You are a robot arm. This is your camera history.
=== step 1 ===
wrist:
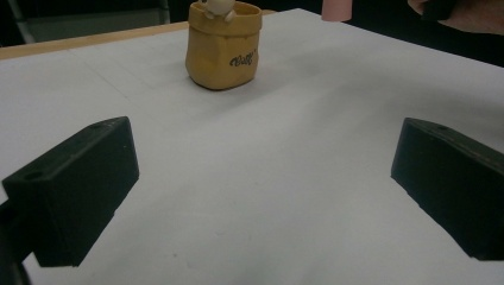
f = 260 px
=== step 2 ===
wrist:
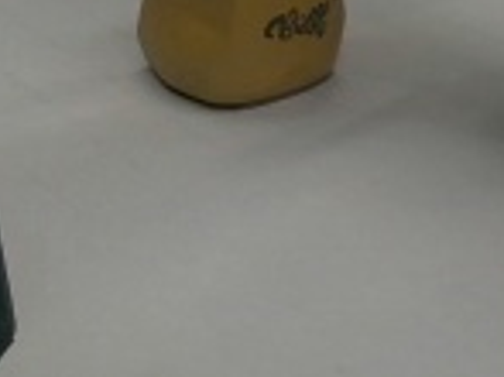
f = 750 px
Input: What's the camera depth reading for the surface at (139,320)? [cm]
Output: 20.0
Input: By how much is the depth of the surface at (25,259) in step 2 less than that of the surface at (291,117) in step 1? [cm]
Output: 4.5
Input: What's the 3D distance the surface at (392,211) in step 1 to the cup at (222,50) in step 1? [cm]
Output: 20.8
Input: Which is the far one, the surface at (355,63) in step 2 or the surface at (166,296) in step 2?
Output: surface at (355,63) in step 2
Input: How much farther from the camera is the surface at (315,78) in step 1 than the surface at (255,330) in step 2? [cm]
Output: 14.2
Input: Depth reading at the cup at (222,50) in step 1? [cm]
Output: 26.1
